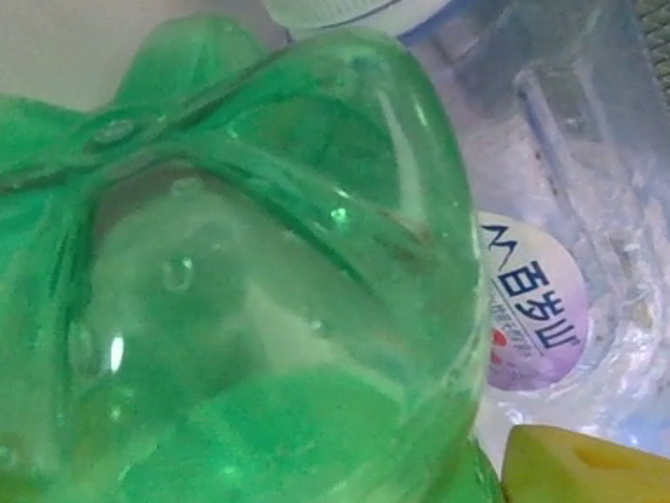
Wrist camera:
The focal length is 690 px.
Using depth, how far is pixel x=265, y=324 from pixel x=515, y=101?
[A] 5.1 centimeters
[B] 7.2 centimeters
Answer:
[A] 5.1 centimeters
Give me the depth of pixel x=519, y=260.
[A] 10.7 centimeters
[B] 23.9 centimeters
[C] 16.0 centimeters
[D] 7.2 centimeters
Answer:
[A] 10.7 centimeters
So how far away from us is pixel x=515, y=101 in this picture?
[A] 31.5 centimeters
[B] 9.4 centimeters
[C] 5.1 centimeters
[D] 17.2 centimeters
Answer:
[B] 9.4 centimeters
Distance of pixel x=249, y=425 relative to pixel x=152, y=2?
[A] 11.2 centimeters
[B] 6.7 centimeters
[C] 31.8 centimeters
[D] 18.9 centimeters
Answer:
[B] 6.7 centimeters
